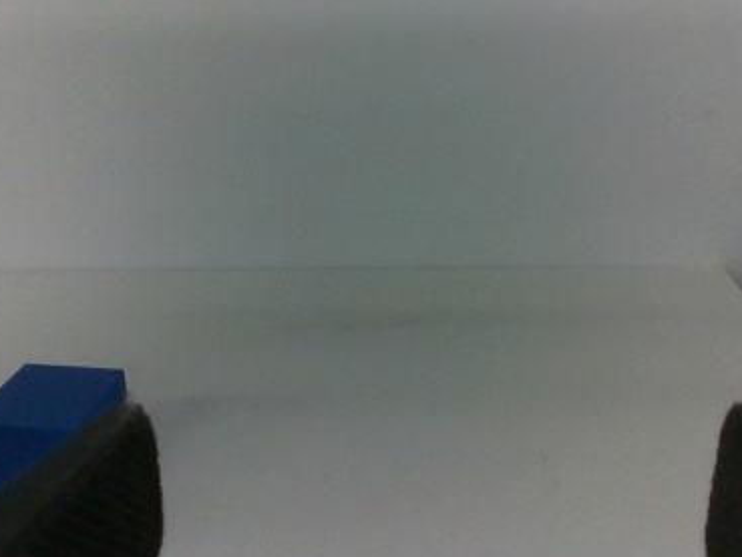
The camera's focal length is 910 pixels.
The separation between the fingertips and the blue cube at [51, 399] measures 331 millimeters.
